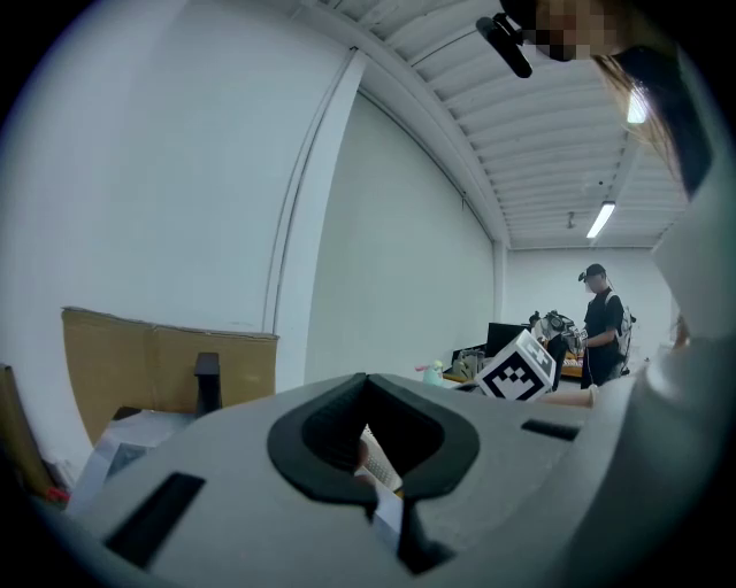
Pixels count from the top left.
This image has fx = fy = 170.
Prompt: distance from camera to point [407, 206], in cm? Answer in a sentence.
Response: From the viewpoint of this photo, point [407, 206] is 116.9 centimeters away.

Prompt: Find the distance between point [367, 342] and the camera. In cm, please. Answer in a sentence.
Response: From where the picture was taken, point [367, 342] is about 92.8 centimeters away.

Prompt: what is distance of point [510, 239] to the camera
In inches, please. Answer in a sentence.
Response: The distance from the camera to point [510, 239] is 142.9 inches.

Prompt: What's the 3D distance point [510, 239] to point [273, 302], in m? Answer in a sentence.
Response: The real-world distance between point [510, 239] and point [273, 302] is approximately 5.239 meters.

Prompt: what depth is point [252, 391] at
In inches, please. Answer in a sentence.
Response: In this image, the depth of point [252, 391] is roughly 14.3 inches.

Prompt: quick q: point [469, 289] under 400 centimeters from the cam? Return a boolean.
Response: True

